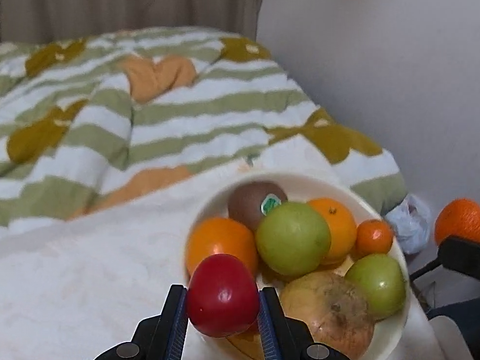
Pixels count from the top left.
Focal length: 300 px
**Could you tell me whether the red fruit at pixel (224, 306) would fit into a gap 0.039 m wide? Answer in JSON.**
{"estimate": true}

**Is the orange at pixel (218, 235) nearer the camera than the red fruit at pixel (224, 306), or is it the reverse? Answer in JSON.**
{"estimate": "red fruit"}

